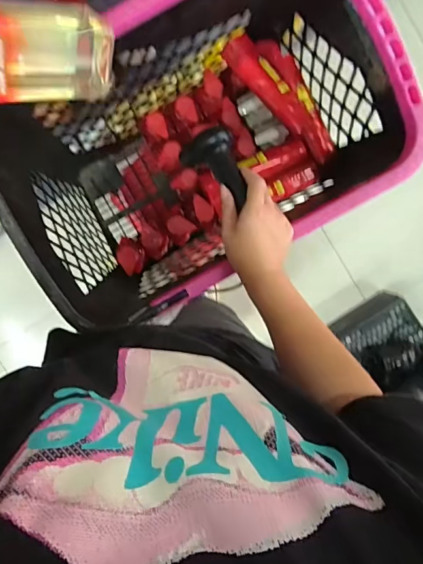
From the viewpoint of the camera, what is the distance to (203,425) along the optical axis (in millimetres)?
327

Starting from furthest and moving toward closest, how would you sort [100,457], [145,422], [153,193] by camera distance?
[153,193] → [145,422] → [100,457]

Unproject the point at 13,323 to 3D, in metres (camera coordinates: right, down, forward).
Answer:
(-0.712, 0.148, 1.486)

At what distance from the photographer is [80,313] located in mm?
576

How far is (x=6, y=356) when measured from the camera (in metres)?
1.49

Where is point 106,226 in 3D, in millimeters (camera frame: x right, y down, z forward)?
(-250, -130, 987)

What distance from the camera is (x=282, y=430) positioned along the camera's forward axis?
12.84 inches

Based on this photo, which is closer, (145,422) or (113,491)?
(113,491)

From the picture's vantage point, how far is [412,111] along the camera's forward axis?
0.58 metres

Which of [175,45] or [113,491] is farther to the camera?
[175,45]

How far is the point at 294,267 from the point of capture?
1603 millimetres

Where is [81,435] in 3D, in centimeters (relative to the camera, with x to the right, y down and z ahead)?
(-9.4, 11.1, 30.4)

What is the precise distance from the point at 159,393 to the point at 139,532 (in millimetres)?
124

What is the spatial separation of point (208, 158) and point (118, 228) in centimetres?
45.5

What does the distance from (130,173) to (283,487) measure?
847 millimetres

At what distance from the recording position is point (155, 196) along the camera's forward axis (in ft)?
3.29

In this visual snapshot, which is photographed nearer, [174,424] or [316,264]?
[174,424]

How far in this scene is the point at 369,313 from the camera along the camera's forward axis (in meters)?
1.42

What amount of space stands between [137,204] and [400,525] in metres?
0.86

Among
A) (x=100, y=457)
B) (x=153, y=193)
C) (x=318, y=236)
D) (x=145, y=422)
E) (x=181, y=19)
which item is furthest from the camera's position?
(x=318, y=236)

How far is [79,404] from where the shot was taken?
33.8 cm

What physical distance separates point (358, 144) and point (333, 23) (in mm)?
189

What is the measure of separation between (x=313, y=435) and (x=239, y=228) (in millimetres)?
280
